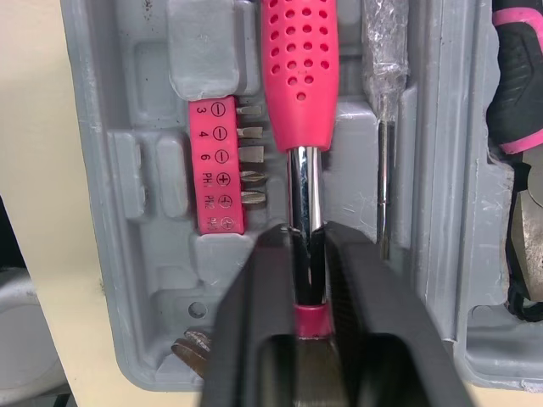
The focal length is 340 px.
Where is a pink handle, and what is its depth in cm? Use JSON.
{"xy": [300, 50], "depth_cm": 9.4}
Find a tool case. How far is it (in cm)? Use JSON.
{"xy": [168, 273], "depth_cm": 12.9}
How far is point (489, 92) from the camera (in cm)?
10.6
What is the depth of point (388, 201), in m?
0.12
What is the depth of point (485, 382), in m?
0.12
